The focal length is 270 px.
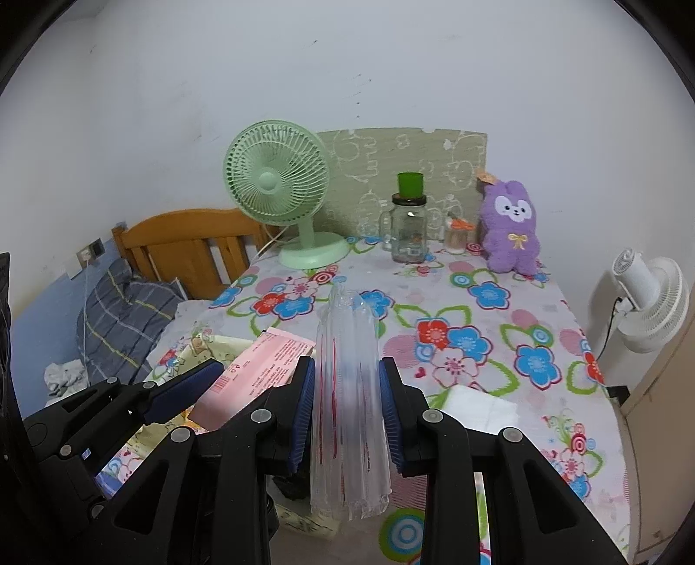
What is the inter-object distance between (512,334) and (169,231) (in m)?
1.088

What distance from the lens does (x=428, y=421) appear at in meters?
0.075

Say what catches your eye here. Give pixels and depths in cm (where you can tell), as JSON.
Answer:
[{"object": "pink tissue pack", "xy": [256, 370], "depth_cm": 15.1}, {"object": "white fan", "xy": [647, 300]}, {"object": "small jar", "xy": [458, 235], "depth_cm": 55.0}, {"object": "green cap", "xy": [410, 186], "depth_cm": 48.1}, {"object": "clear inflated air-cushion bag", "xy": [348, 391]}, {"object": "green desk fan", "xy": [278, 191], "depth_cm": 45.1}]

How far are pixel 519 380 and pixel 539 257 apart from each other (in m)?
0.482

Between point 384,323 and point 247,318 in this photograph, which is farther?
point 247,318

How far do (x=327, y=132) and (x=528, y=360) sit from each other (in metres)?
0.638

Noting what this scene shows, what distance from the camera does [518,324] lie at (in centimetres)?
37.0

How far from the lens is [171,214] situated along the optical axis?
0.789m

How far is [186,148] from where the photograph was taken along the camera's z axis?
2.167 feet

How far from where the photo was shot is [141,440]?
0.174 meters

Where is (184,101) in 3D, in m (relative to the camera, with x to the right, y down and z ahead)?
(-0.508, -0.620, 0.561)

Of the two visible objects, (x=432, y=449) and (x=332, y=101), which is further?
(x=332, y=101)

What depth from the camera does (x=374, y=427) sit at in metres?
0.101

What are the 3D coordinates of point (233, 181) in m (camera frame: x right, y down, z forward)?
(-0.221, -0.230, 0.461)

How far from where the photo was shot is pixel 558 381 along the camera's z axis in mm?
267

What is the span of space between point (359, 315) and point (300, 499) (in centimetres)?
19.0

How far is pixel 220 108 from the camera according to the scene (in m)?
0.568
